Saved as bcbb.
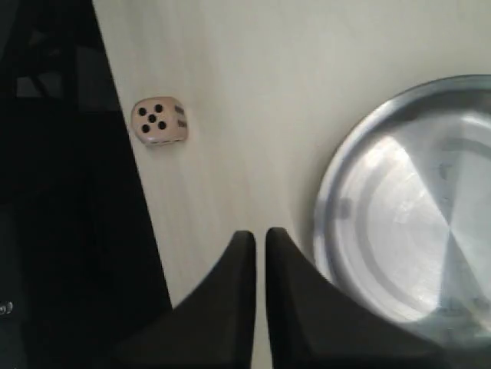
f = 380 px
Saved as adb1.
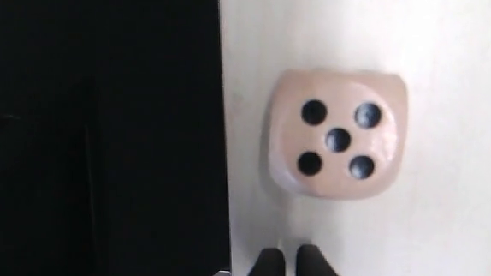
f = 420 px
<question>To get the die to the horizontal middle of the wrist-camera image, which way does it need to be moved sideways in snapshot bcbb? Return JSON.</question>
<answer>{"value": "right"}</answer>
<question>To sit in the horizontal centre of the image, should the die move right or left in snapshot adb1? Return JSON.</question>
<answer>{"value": "left"}</answer>
